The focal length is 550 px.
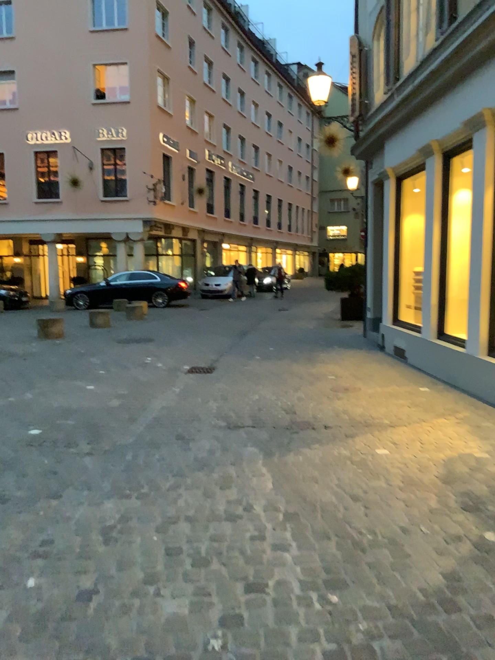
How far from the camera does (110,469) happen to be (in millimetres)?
3615

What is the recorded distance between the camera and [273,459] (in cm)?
370

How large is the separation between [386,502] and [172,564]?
4.01 ft

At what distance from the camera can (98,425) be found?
15.2ft

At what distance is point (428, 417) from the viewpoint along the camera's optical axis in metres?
4.61

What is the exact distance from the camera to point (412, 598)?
82.8 inches

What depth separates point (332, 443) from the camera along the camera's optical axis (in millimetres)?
3996

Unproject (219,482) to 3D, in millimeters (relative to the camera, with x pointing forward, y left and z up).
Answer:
(3324, 166, -969)

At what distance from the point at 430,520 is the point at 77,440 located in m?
2.69

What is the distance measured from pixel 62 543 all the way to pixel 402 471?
6.61 feet

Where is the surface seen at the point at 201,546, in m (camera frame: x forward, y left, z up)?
(2.54, 0.21, -1.04)

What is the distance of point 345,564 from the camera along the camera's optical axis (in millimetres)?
2354

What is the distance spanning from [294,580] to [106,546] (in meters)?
0.91

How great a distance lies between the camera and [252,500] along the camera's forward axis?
304 cm

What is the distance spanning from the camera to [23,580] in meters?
2.29

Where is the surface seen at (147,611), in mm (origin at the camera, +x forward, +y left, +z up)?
(2074, 377, -1093)
